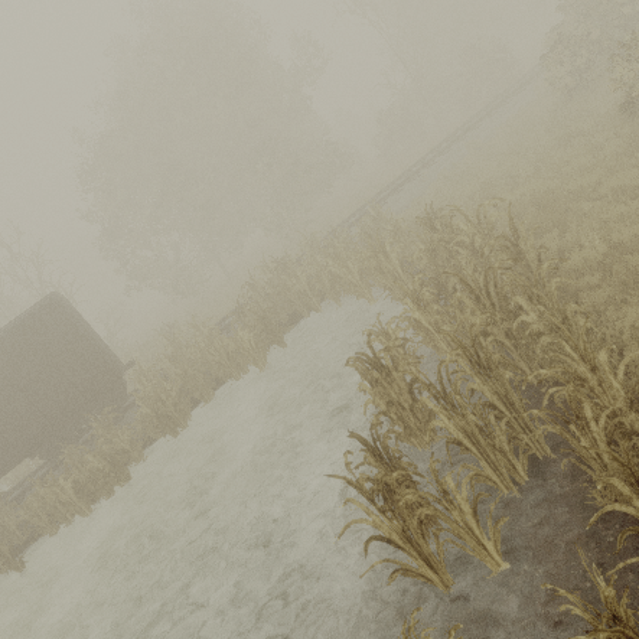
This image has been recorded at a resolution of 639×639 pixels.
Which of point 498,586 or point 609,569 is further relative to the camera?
point 498,586

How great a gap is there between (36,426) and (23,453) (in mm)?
969

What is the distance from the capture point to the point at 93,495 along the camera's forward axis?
494 inches

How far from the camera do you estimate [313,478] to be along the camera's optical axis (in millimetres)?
8139

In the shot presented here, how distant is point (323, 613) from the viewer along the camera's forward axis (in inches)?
226

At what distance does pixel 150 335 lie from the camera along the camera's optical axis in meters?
32.4

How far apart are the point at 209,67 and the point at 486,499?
91.5ft

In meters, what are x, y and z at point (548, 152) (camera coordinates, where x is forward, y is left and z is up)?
(13.68, -6.40, 4.76)

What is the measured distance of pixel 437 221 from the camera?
9.63 m

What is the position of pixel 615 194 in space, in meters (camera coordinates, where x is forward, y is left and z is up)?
(9.18, -5.46, 2.37)

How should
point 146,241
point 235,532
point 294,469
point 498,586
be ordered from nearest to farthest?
1. point 498,586
2. point 235,532
3. point 294,469
4. point 146,241

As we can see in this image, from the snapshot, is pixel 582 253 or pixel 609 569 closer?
pixel 609 569

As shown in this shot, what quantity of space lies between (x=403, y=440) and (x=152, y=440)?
1025 cm

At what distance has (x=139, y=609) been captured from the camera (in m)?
8.03

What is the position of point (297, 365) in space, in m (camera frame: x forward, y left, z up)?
(12.85, 0.66, -1.26)

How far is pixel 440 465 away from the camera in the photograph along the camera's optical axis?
261 inches

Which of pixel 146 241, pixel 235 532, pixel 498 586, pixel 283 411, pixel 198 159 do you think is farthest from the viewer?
pixel 146 241

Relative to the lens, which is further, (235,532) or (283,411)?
(283,411)

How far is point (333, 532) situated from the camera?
6.77 metres

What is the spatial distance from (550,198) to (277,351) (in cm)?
851

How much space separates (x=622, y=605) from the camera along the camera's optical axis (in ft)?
9.61
